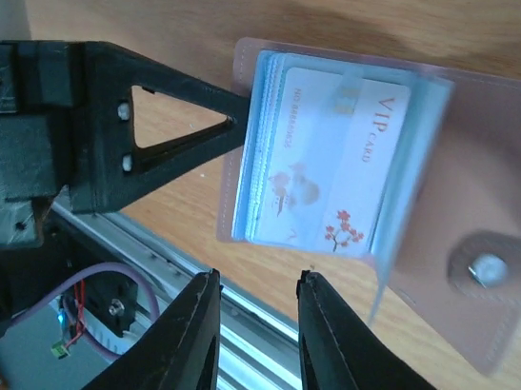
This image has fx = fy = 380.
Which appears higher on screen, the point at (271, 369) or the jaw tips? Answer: the jaw tips
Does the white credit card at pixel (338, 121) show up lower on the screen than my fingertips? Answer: no
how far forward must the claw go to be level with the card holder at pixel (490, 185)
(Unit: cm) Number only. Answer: 6.9
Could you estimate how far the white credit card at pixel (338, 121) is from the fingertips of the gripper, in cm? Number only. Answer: 9.5
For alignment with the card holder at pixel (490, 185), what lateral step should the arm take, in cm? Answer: right by 10.0
